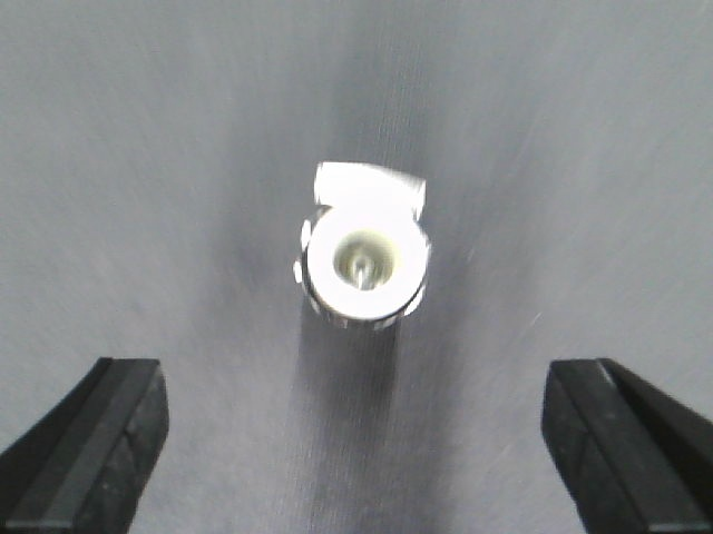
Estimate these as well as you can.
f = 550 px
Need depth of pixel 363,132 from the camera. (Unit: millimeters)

~291 mm

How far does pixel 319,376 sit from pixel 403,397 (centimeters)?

~4.4 cm

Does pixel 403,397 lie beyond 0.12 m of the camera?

Yes

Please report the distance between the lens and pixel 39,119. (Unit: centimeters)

~28.4 cm

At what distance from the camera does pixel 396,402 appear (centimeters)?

~27.6 cm

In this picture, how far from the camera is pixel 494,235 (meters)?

~0.289 m

